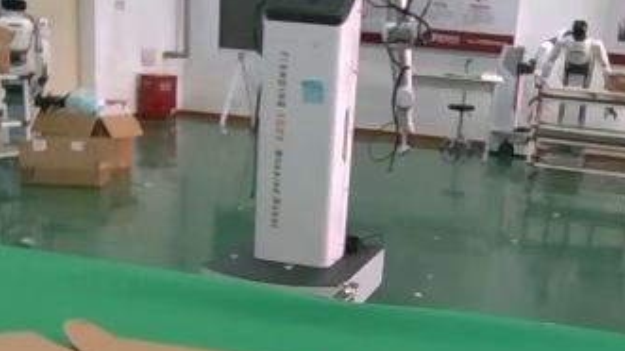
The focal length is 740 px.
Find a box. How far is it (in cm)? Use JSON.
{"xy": [72, 151], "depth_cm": 482.7}
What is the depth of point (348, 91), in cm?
258.0
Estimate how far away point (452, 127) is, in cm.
674.2
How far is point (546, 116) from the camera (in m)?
6.161
